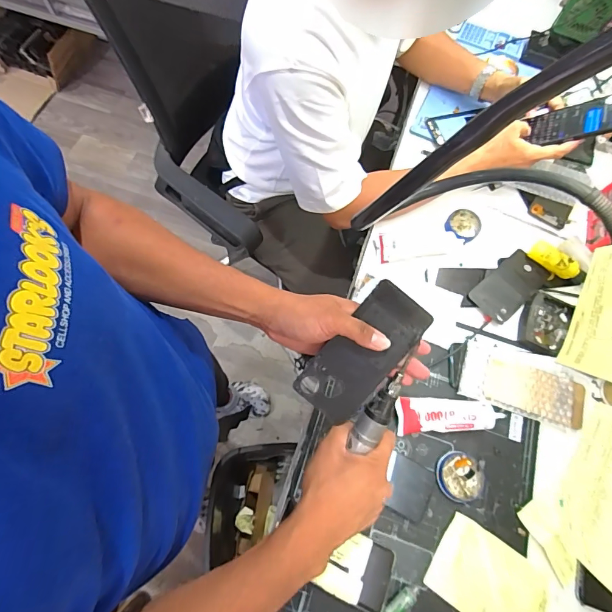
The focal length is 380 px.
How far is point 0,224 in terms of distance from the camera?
170 millimetres

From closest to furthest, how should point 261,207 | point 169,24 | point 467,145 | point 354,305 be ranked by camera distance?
point 467,145 < point 354,305 < point 261,207 < point 169,24

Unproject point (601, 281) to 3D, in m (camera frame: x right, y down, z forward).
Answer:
(0.236, -0.021, 0.304)

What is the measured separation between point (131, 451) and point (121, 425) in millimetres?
23

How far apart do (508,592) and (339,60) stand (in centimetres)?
76.3

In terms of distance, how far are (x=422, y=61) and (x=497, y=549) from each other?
0.902 m

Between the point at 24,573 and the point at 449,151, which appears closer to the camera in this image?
the point at 24,573

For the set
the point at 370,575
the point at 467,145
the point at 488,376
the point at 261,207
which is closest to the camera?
the point at 467,145

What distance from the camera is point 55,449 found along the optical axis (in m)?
0.179

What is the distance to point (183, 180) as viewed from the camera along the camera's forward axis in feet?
2.608

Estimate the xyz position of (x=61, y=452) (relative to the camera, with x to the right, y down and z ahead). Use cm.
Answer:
(-11.7, 6.9, 18.2)

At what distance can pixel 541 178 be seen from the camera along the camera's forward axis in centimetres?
42.7

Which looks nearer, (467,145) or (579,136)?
(467,145)

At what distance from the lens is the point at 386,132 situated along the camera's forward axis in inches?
37.77

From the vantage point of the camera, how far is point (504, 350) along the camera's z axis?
61.6 centimetres

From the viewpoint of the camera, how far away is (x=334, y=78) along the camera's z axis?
515mm

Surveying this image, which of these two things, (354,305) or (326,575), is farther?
(326,575)

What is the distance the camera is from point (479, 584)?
0.529m

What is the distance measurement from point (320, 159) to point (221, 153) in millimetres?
411

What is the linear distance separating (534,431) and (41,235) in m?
0.659

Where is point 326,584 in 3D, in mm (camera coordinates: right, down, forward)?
(26, 358, 508)

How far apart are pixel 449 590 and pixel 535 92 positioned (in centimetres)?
59.2

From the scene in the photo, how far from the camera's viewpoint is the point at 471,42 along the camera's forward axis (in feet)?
2.810
